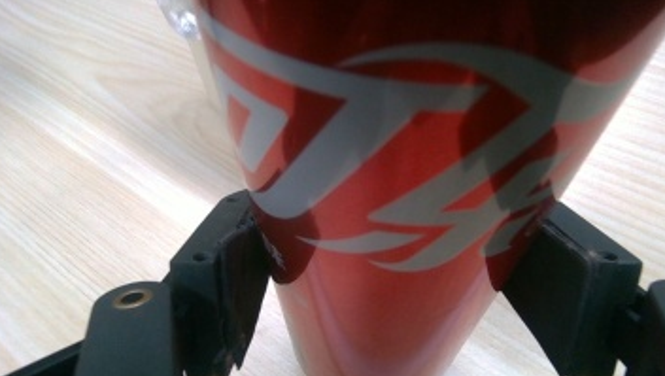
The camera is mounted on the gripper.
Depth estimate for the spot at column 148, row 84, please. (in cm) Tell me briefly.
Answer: Roughly 28.6 centimetres from the viewpoint.
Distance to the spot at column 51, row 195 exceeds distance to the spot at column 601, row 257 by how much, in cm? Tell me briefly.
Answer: It's 15.5 centimetres farther away.
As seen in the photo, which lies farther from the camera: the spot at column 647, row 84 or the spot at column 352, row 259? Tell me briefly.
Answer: It would be the spot at column 647, row 84.
